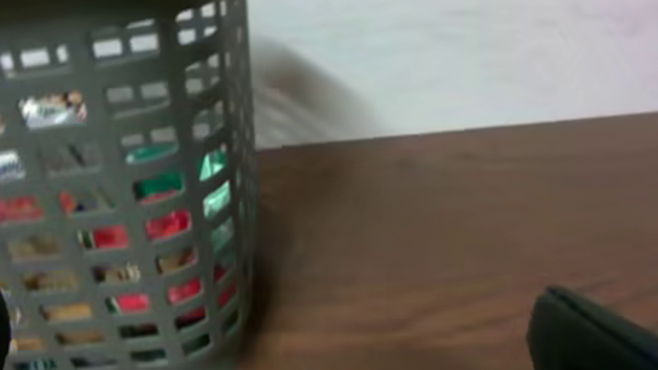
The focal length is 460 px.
Q: Find the distance between pixel column 563, row 69 and the camera. Answer in centimeters. Round it.
A: It's roughly 60 centimetres from the lens.
Q: What's the camera's distance to pixel column 274, row 145, in centimeters? Round it.
A: The depth is 64 centimetres.
Q: Estimate the true distance between pixel column 274, row 145 and pixel column 36, row 356. Answer in centimeters. Round it.
A: My estimate is 43 centimetres.
Q: please estimate depth for pixel column 352, row 107
Answer in centimeters. Round it.
A: It's 62 centimetres away.
Q: From the camera's point of view, which is nearer: pixel column 168, row 207 or pixel column 531, row 268?
A: Pixel column 168, row 207 is closer.
Q: I'd like to know how much farther pixel column 36, row 356 is than pixel column 158, row 127 from where the camera is. Answer in centimeters. Round it.
A: 6 centimetres more distance.
